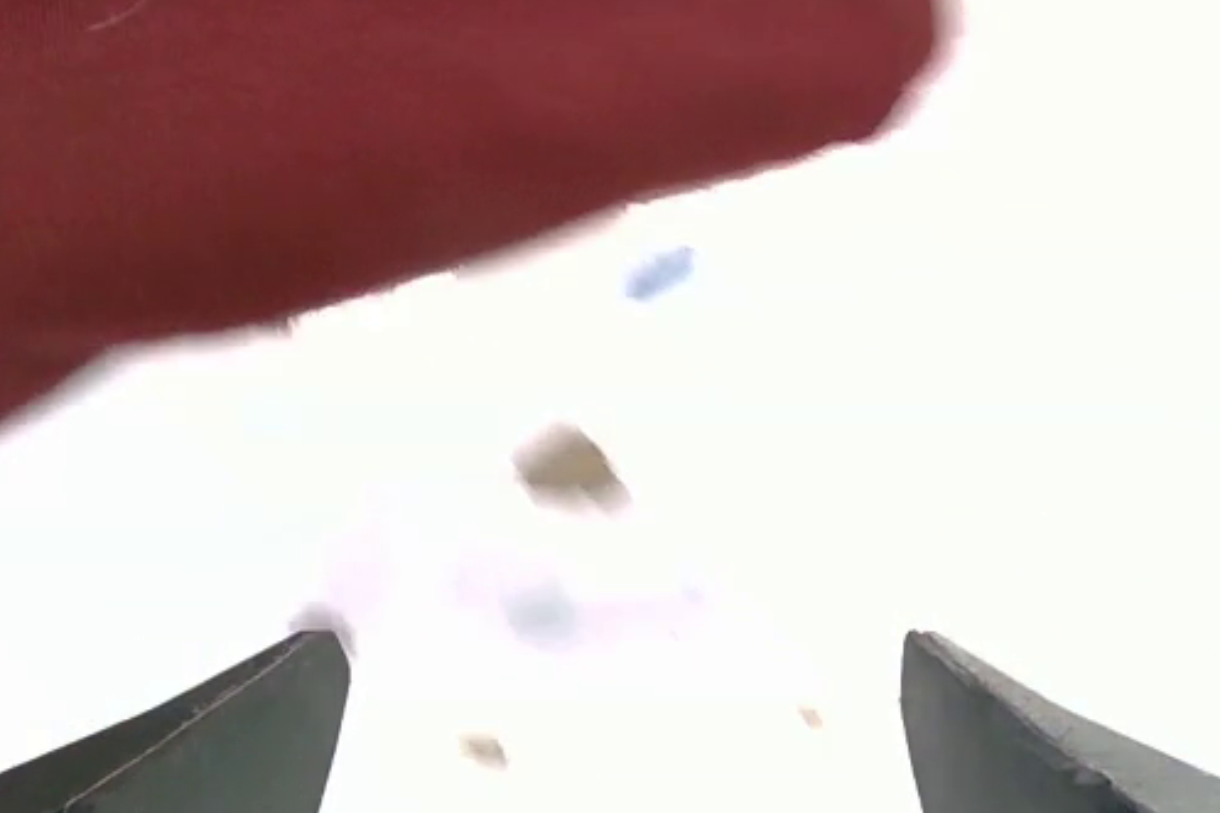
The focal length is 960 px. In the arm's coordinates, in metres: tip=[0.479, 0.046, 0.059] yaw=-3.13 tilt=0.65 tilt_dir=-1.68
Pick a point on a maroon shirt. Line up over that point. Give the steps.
Maroon shirt: at (362, 92)
Spot straight below the gripper: (607, 577)
Error right in the image ≈ -0.041 m
Error up in the image ≈ 0.086 m
Image right, in the arm's axes = (cos(yaw), sin(yaw)) = (cos(-3.13), sin(-3.13)) = (-1.000, -0.012)
Image up, in the arm's axes = (-sin(yaw), cos(yaw)) = (0.012, -1.000)
Move = error right * image right + error up * image up = -0.041 * (-1.000, -0.012) + 0.086 * (0.012, -1.000) = (0.042, -0.086) m
New position = tip + move = (0.479, 0.046) + (0.042, -0.086) = (0.521, -0.040) m
Distance to move = sqrt(0.042^2 + (-0.086)^2) = 0.096 m
Lined up before the move (within 0.02 m)? 0.096 >= 0.02, so no
